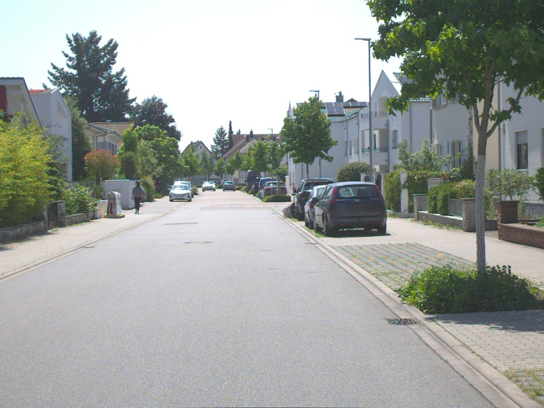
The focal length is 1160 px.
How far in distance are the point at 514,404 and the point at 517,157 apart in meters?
33.7

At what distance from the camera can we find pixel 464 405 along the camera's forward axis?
25.9ft

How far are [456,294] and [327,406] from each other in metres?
5.77

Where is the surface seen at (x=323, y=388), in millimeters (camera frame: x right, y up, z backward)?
(378, -1331, -8478)

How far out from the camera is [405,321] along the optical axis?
12.4 meters

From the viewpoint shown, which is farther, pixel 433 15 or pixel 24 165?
pixel 24 165

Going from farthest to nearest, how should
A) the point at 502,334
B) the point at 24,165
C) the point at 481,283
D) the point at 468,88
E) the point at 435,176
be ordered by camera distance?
the point at 435,176, the point at 24,165, the point at 468,88, the point at 481,283, the point at 502,334

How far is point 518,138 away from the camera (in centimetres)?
4022

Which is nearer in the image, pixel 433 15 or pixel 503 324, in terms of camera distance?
pixel 503 324

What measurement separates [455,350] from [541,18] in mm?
6026

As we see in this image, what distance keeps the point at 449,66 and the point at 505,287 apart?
9.35 feet

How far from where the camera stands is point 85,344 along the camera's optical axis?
1072 cm

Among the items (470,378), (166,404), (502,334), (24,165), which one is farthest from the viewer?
(24,165)

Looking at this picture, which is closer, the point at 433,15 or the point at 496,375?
the point at 496,375

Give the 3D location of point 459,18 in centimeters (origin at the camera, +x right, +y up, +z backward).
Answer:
(218, 215, -1354)

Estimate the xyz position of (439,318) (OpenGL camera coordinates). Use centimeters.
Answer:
(180, -122, -1251)

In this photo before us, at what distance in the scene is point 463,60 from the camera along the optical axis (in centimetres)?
1311

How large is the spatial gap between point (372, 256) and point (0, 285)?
25.2ft

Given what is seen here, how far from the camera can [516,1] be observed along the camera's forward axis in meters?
13.6

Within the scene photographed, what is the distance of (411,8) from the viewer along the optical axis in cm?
1486

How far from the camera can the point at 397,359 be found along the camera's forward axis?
9.90 m

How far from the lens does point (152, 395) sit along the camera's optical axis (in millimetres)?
8184

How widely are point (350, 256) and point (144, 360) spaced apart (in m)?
13.6
